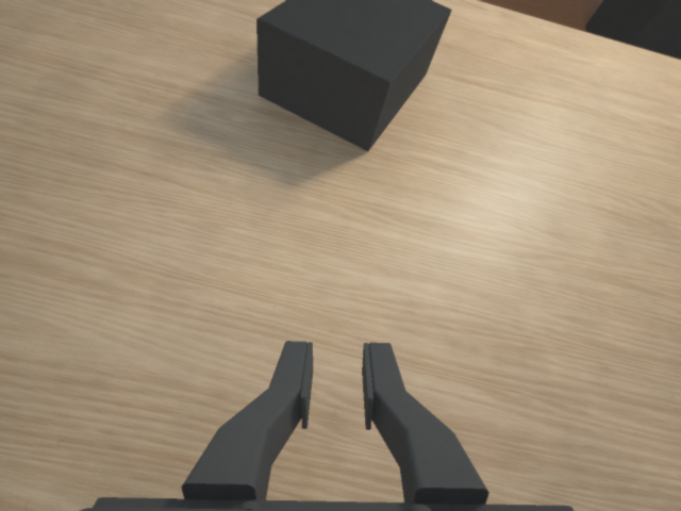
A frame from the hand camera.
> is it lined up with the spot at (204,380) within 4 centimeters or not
nope
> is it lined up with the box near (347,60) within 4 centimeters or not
nope
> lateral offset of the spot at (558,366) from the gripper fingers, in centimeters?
right by 12.0 centimeters
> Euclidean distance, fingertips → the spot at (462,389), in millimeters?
approximately 88 millimeters
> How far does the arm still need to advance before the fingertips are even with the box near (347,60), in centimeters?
approximately 14.5 centimeters
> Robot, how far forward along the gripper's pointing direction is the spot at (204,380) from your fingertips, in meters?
approximately 0.022 meters
